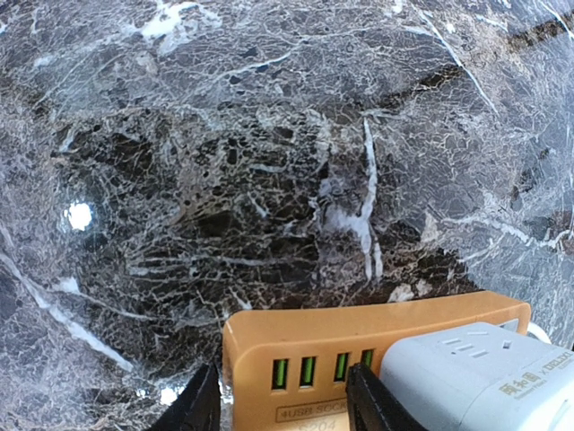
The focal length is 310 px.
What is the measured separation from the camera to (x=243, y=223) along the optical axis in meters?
0.115

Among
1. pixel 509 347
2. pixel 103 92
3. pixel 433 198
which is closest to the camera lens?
pixel 509 347

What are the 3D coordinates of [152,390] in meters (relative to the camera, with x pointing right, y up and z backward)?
(-0.053, -0.072, -0.107)

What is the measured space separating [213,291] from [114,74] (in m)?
0.094

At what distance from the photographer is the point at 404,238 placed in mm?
134

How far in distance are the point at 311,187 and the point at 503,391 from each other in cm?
9.8

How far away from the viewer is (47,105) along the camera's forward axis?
0.306 feet

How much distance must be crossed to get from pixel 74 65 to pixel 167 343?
118 millimetres

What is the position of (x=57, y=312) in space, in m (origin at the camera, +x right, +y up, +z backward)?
(-0.088, -0.038, -0.097)

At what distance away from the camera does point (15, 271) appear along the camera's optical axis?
0.091m

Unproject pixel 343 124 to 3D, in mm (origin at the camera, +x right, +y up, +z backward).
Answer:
(27, 39, -125)

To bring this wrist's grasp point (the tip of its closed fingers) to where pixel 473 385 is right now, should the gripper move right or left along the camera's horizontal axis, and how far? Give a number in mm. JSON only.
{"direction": "right", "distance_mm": 48}

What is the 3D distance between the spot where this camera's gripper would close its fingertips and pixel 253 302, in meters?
0.035

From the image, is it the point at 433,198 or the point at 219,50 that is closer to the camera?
the point at 219,50

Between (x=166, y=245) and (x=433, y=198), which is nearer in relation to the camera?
(x=166, y=245)

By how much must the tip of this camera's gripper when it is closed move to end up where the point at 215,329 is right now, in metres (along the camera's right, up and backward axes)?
(-0.027, 0.010, -0.021)

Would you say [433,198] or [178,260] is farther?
[433,198]

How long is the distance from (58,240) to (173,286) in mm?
49

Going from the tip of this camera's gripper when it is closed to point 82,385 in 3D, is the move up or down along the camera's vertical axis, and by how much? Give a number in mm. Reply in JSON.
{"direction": "down", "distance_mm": 18}

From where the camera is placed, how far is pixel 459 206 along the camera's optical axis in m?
0.144

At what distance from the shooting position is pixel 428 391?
0.071m

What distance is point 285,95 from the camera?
118 mm

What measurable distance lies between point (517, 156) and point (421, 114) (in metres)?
0.092

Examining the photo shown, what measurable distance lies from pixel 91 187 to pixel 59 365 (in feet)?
0.253

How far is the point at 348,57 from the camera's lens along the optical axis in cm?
12.5

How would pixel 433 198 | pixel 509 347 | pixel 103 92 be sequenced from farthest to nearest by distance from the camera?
pixel 433 198
pixel 103 92
pixel 509 347

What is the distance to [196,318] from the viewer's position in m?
0.112
